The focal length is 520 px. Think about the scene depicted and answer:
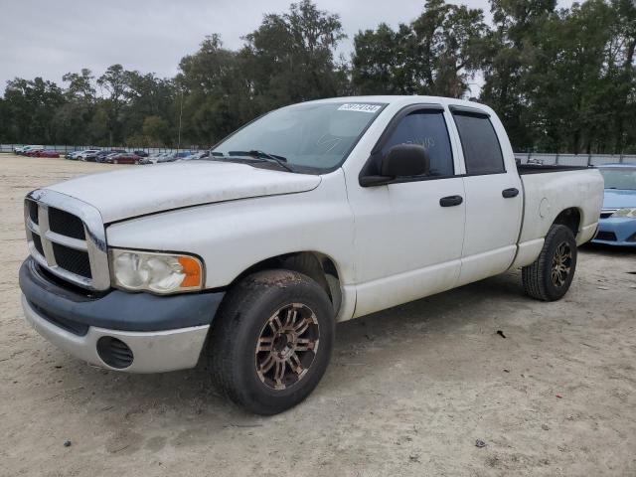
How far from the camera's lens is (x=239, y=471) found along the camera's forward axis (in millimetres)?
2443

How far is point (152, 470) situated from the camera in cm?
244

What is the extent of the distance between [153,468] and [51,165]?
45.8 meters

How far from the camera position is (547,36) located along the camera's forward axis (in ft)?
137

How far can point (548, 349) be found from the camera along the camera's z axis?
3.97 metres

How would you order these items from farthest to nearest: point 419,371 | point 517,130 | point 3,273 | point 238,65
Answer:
1. point 238,65
2. point 517,130
3. point 3,273
4. point 419,371

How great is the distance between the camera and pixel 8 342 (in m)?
3.91

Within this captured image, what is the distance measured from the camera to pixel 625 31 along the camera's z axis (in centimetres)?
4100

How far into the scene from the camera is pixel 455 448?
2645 millimetres

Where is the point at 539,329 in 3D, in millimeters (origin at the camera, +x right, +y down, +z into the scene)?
(1863, 766, 4402)

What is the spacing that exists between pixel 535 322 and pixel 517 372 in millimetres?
1179

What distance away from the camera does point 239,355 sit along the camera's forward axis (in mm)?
2625

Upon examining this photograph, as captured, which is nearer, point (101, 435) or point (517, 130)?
point (101, 435)

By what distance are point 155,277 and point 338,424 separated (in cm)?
127

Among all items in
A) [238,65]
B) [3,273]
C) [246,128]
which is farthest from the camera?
[238,65]

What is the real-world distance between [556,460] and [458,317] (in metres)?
2.16

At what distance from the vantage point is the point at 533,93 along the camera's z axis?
44.8 m

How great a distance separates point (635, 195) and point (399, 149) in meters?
6.78

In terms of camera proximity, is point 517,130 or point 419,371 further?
point 517,130

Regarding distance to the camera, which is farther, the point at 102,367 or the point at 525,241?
the point at 525,241

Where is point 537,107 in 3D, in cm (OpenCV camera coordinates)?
(1876, -1119, 4472)

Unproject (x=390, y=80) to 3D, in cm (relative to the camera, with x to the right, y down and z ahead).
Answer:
(710, -1553, 5150)

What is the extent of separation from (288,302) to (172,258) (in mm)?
677
